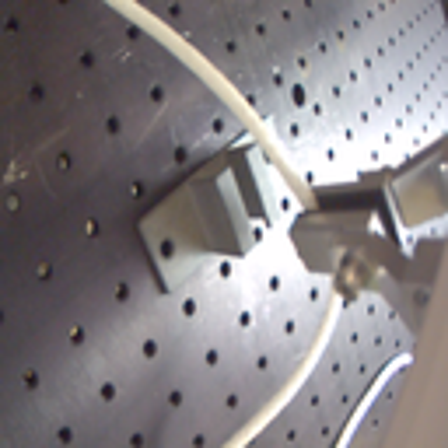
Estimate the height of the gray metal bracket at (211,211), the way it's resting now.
roughly 2.8 cm
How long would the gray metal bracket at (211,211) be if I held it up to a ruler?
roughly 5.7 cm
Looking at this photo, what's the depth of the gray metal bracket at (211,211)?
roughly 16.3 cm
